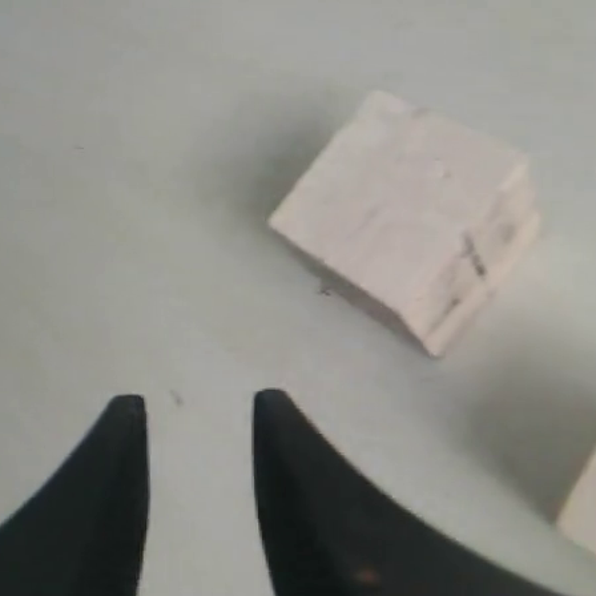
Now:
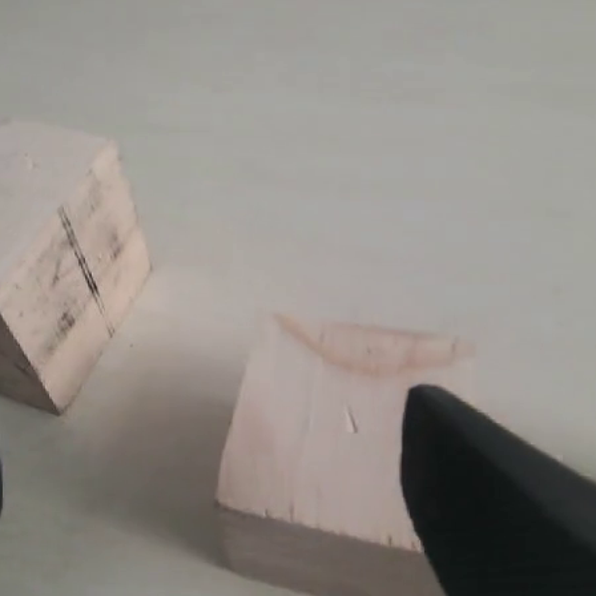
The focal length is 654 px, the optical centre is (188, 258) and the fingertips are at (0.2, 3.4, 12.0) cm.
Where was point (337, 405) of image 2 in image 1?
out of view
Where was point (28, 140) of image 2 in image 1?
[444, 143]
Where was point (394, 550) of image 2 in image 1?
out of view
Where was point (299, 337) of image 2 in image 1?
out of view
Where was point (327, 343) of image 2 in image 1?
out of view
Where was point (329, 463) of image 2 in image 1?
out of view
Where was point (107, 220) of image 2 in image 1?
[505, 219]
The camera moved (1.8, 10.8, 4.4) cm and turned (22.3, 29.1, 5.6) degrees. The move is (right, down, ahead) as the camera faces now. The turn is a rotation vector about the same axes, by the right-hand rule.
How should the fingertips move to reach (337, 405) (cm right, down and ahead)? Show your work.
In image 1: out of view, so can't triangulate
Depth ≈ 17.3 cm
Right of the camera = (x − centre x) × depth ÷ focal length = (337 − 188) × 17.3 ÷ 654 = 3.9 cm
Down from the camera = (y − centre y) × depth ÷ focal length = (405 − 258) × 17.3 ÷ 654 = 3.9 cm
From the fingertips = (right, down, depth) − fingertips = (3.9, 3.9, 17.3) − (0.2, 3.4, 12.0) = (3.7, 0.5, 5.3) cm
Between the fingers? no
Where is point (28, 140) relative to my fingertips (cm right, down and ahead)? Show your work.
In image 1: (444, 143)
Lens distortion: small
With the camera's turn undone = (444, 143) rotated by (-22.3, -29.1, -5.6) degrees = (97, 398)
Parallax in y = 398 − 140 = 258 px
Pixels from centre = 398 − 258 = 140 px
Depth = (focal length × move down − pixels from centre × move ahead) ÷ parallax = (654 × 10.8 − 140 × 4.4) ÷ 258 = (7063.2 − 616) ÷ 258 = 6447.2 ÷ 258 = 25.0 cm
Right of the camera = (x − centre x) × depth ÷ focal length = (28 − 188) × 25.0 ÷ 654 = -6.1 cm
Down from the camera = (y − centre y) × depth ÷ focal length = (140 − 258) × 25.0 ÷ 654 = -4.5 cm
From the fingertips = (right, down, depth) − fingertips = (-6.1, -4.5, 25.0) − (0.2, 3.4, 12.0) = (-6.3, -7.9, 13.0) cm
Between the fingers? no
